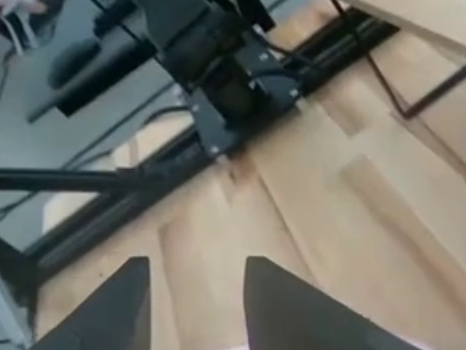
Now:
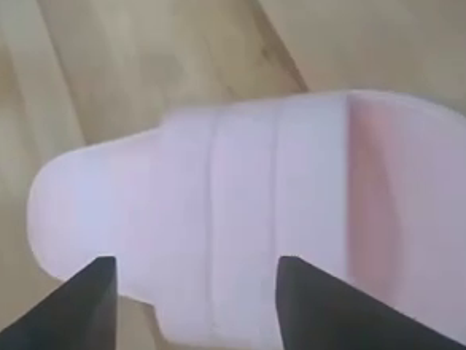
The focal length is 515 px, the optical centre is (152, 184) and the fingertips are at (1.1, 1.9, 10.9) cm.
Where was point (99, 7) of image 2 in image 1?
[211, 277]
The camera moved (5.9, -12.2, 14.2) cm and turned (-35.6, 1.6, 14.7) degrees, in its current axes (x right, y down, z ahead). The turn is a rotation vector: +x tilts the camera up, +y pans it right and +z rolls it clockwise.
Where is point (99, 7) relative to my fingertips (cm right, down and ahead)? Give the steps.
Match in image 1: (211, 277)
Lens distortion: small
Corrected for the turn = (211, 277) rotated by (35.6, -1.6, -14.7) degrees = (180, -75)
Parallax in y = -75 − 7 = -82 px
Pixels from centre = -75 − 184 = -259 px
Depth = (focal length × move down − pixels from centre × move ahead) ÷ parallax = (515 × (-12.2) − (-259) × 14.2) ÷ (-82) = (-6283 − (-3677.8)) ÷ (-82) = -2605.2 ÷ (-82) = 31.8 cm
Right of the camera = (x − centre x) × depth ÷ focal length = (99 − 152) × 31.8 ÷ 515 = -3.3 cm
Down from the camera = (y − centre y) × depth ÷ focal length = (7 − 184) × 31.8 ÷ 515 = -10.9 cm
Offset = (right, down, depth) − fingertips = (-3.3, -10.9, 31.8) − (1.1, 1.9, 10.9) = (-4.4, -12.8, 20.9) cm
If I closed now, would that point be between the fingertips? no
